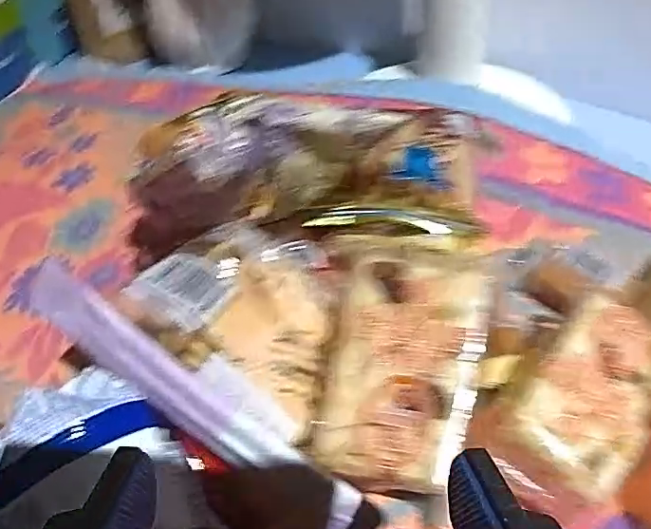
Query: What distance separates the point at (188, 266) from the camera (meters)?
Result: 0.199
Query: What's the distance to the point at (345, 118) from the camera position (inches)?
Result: 8.6
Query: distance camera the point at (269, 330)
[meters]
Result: 0.203
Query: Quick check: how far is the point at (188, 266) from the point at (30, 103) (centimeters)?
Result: 37.5
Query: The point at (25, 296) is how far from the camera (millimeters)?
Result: 282
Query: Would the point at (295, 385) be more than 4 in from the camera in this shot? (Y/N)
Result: Y
